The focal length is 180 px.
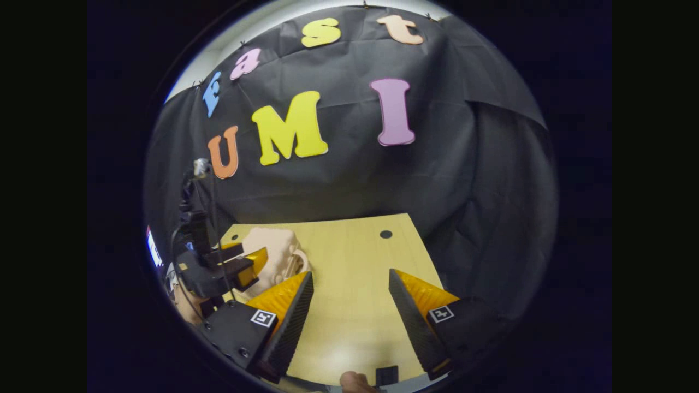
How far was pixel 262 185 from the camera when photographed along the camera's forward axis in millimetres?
778

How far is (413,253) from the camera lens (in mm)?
586

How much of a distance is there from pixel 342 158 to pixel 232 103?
685 millimetres

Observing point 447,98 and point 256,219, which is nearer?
point 447,98

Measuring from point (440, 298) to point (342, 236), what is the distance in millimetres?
662

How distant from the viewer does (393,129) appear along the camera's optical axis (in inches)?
24.13

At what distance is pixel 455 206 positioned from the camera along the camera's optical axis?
0.802 metres

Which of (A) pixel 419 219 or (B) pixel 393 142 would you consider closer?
(B) pixel 393 142

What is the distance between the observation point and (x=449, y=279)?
97.9 cm

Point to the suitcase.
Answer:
(275, 257)

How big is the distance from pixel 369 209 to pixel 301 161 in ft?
1.331

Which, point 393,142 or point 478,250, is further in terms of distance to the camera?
point 478,250

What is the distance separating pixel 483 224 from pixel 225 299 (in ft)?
4.141

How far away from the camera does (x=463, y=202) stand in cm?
78.9

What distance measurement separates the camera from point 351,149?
2.161 ft

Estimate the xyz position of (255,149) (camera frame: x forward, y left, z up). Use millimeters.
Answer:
(698, 456, 271)

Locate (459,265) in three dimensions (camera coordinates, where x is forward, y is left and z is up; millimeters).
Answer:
(898, -707, -483)

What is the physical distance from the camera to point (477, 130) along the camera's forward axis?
2.020ft
